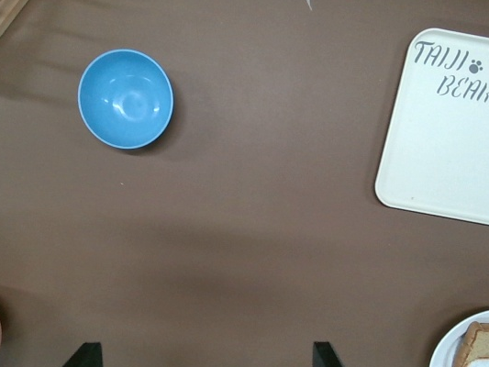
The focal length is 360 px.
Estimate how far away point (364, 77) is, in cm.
53.1
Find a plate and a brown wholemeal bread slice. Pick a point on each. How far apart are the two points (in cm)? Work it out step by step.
Plate: at (451, 156), depth ≈ 54.5 cm
Brown wholemeal bread slice: at (486, 339), depth ≈ 54.9 cm
Gap in the image plane ≈ 29.1 cm
Depth gap = 54.9 − 54.5 = 0.4 cm
Total distance = √(gap in the image plane² + depth gap²) = √(29.1² + 0.4²) = 29.1 cm
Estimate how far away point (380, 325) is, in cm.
59.6
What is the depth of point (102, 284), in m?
0.597
